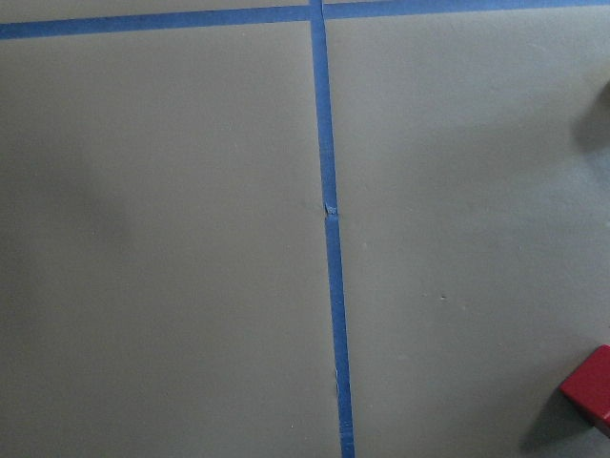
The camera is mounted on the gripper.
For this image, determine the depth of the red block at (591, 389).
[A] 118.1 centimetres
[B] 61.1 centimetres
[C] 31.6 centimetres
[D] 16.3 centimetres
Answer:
[C]
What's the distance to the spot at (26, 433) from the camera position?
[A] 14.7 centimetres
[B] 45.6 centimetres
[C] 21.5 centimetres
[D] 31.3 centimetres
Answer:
[D]
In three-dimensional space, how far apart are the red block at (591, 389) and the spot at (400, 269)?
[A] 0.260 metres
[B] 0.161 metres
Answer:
[B]
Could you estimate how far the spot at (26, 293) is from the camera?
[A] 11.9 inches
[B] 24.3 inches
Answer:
[A]
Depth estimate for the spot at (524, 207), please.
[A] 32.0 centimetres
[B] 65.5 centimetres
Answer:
[A]
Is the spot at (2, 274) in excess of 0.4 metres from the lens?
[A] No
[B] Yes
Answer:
[A]
